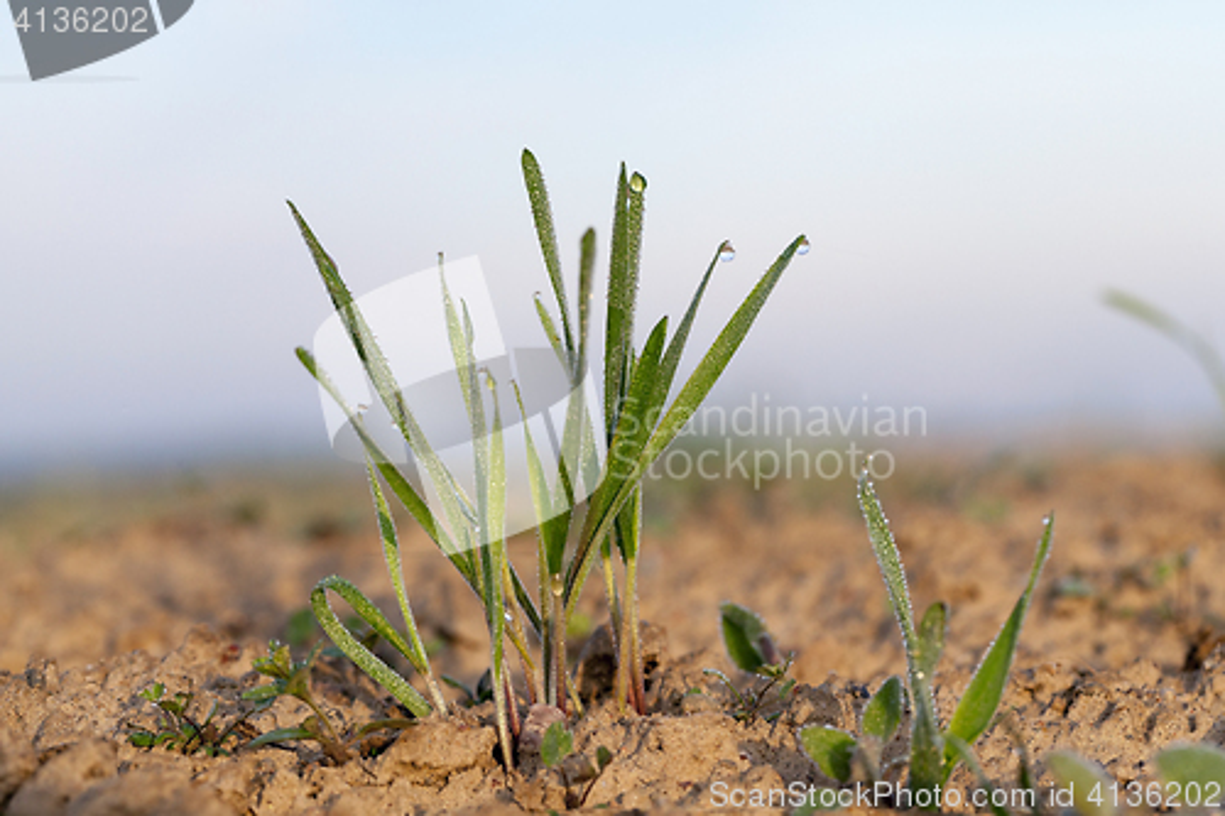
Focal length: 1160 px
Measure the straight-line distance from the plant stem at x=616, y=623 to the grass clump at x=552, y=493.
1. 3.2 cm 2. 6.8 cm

1

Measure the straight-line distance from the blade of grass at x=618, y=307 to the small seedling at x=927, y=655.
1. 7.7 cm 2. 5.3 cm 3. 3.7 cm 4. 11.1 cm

1

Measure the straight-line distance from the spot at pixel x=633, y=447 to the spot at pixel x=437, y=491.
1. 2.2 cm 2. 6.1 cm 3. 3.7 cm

3

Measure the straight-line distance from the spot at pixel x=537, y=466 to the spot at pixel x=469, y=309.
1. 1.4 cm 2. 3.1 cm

2

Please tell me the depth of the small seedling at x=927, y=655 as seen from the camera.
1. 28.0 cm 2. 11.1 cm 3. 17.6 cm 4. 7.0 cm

3

